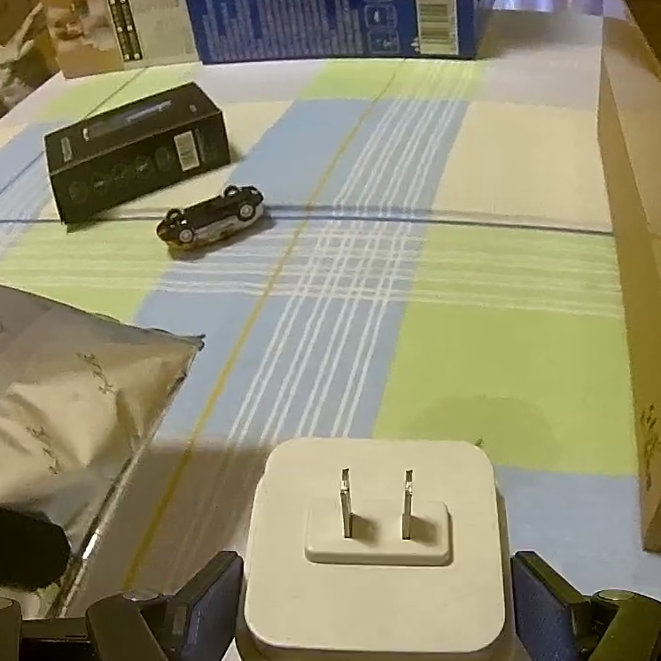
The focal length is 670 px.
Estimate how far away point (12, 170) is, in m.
0.51
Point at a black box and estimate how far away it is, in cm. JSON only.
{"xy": [134, 150], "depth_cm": 40.7}
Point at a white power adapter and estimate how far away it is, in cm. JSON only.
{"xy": [375, 558], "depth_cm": 12.6}
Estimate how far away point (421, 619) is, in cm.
11.8
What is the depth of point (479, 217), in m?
0.38
